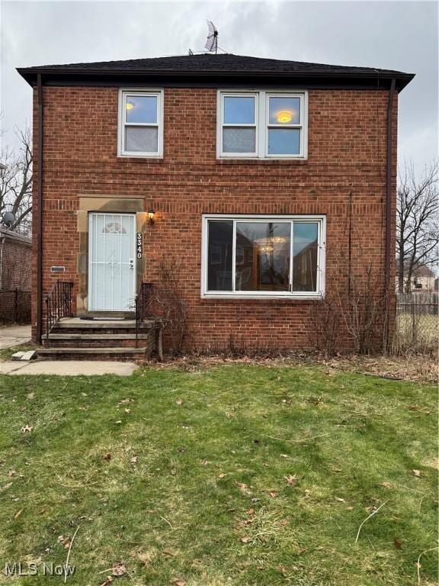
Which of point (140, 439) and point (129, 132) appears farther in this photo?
point (129, 132)

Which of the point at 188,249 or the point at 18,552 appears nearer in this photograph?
the point at 18,552

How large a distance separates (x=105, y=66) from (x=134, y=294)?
534 centimetres

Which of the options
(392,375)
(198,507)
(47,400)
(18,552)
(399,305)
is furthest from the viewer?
(399,305)

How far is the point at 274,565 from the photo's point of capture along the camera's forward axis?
2.28m

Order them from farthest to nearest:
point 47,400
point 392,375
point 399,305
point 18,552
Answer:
point 399,305 > point 392,375 > point 47,400 > point 18,552

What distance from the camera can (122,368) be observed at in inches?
248

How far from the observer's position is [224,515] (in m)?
2.72

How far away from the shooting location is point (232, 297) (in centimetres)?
844

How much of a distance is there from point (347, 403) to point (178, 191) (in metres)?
5.63

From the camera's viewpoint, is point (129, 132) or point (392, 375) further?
point (129, 132)

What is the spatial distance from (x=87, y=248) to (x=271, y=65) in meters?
6.06

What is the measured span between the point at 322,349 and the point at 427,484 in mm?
4951

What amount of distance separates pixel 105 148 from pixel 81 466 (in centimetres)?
702

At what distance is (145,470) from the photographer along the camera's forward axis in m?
3.30

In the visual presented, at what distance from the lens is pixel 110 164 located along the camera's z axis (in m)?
8.40

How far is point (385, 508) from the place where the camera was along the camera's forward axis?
286 centimetres

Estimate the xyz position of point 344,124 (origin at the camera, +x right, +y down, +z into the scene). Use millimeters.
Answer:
(2750, -3708, 8422)

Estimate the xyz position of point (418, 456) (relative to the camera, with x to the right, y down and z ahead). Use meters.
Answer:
(1.92, 1.58, 3.68)

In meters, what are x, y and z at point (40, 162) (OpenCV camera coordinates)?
(-3.91, -2.83, 8.31)

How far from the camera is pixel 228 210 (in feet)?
27.5

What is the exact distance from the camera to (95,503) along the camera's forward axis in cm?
284

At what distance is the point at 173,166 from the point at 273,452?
6577 millimetres
